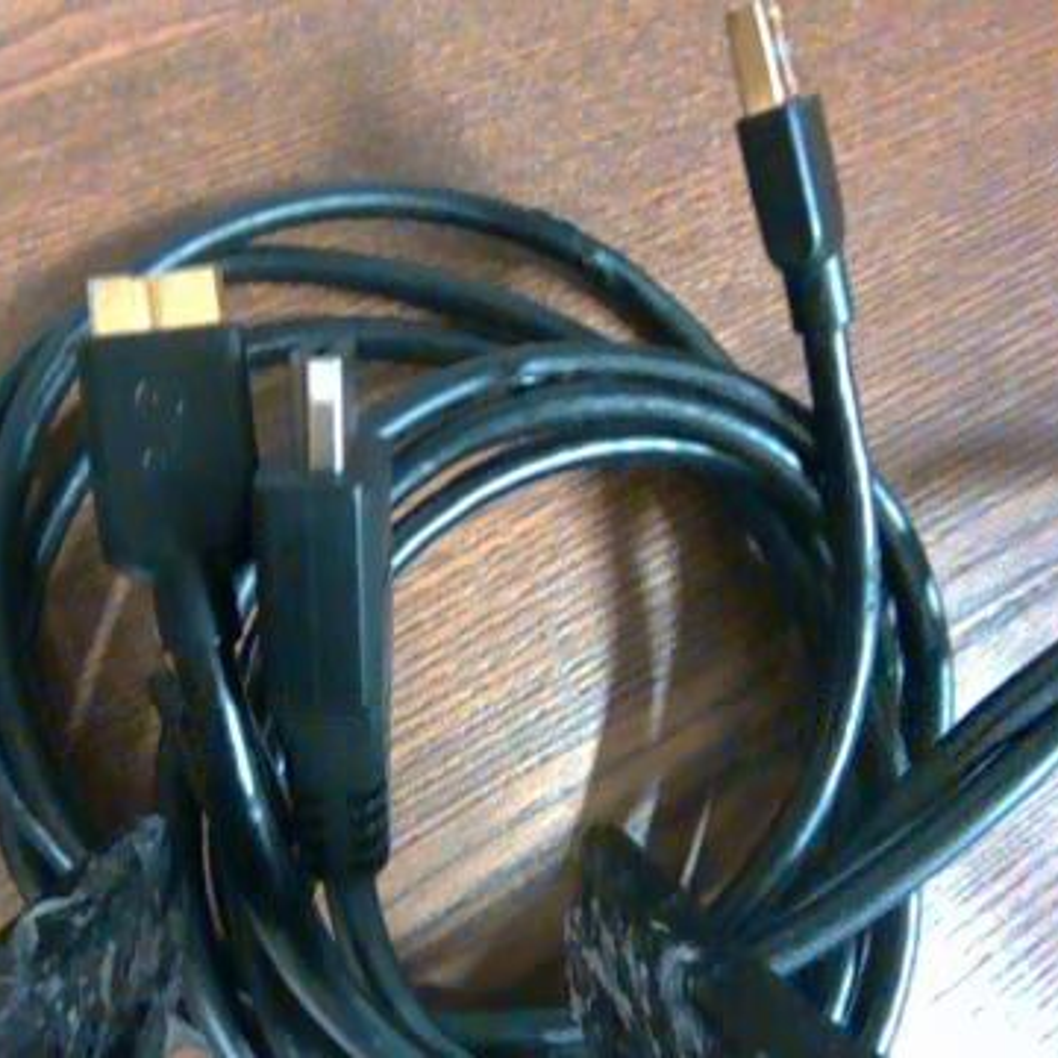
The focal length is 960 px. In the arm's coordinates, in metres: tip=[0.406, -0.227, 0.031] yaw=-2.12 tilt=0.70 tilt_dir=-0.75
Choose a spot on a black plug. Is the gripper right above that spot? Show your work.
Black plug: at (324, 618)
Spot straight below the gripper: (385, 867)
Error right in the picture ~ -0.008 m
Error up in the picture ~ 0.023 m
Picture right, in the arm's axes = (cos(yaw), sin(yaw)) = (cos(-2.12), sin(-2.12)) = (-0.522, -0.853)
Picture up, in the arm's axes = (-sin(yaw), cos(yaw)) = (0.853, -0.522)
Move = error right * picture right + error up * picture up = -0.008 * (-0.522, -0.853) + 0.023 * (0.853, -0.522) = (0.024, -0.005) m
New position = tip + move = (0.406, -0.227) + (0.024, -0.005) = (0.430, -0.232) m
Length of the move = sqrt(0.024**2 + (-0.005)**2) = 0.025 m
Lined up (within 0.02 m)? 0.025 >= 0.02, so no
